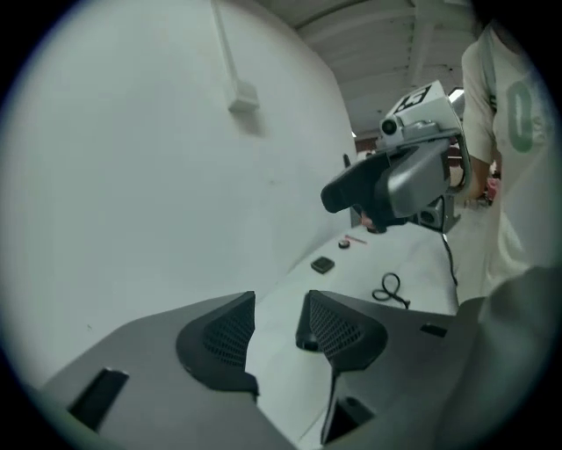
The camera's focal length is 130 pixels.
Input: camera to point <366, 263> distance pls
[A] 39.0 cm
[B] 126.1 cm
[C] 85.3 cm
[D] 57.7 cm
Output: A
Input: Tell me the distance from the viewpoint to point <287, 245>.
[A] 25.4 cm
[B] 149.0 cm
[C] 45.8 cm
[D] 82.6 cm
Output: C
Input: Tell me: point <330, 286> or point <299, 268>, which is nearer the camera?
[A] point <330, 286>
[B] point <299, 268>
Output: A
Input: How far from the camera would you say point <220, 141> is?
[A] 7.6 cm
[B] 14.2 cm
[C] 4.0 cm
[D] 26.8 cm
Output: D
